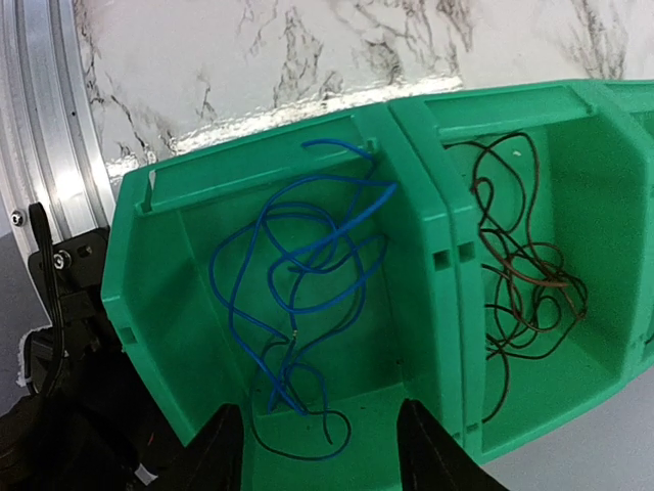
nearest pick (the point at (246,150), the point at (355,436)) = The point at (246,150).
the point at (225,244) range from camera = 7.2 inches.
distance camera to the point at (50,44) = 5.7 inches.
foreground pick, the point at (197,248) vs the point at (449,415) = The point at (449,415).
camera-to-point at (429,56) distance = 6.6 inches.
distance from the point at (355,436) to the point at (449,415) = 2.7 inches.
3D distance between the point at (197,248) and the point at (50,44) = 6.2 inches.
